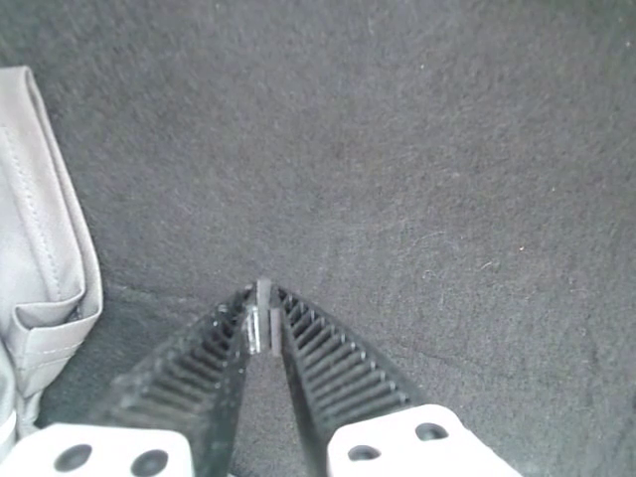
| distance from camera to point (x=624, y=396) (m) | 0.214 |
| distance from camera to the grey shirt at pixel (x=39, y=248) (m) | 0.195 |
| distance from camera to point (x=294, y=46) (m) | 0.197 |
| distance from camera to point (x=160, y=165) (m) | 0.200 |
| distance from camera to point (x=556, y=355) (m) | 0.213 |
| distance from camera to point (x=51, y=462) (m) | 0.068 |
